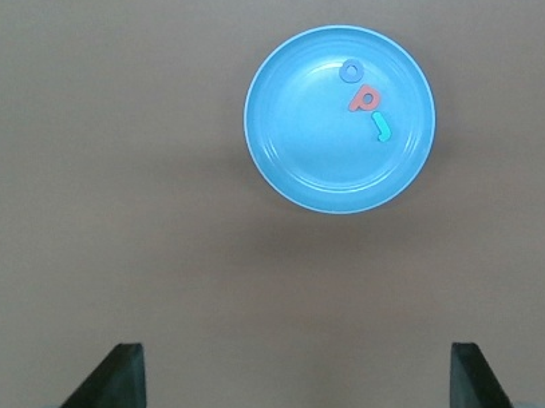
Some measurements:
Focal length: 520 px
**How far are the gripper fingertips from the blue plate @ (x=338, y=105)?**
40.5 cm.

